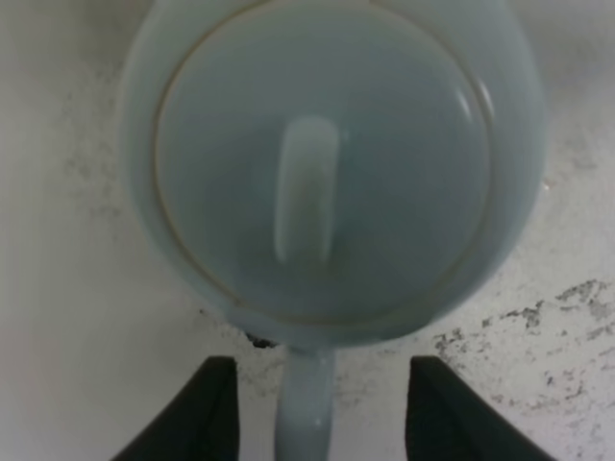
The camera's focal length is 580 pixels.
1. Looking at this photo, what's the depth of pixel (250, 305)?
4 inches
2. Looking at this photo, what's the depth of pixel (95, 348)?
7 inches
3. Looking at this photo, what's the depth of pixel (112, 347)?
7 inches
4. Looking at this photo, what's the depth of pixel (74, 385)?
7 inches
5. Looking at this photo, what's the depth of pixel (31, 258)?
7 inches
